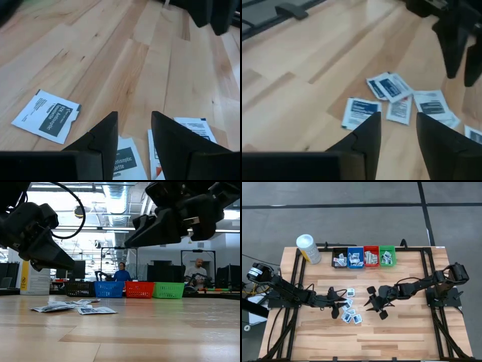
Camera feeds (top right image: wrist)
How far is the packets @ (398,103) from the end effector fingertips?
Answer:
14.2 centimeters.
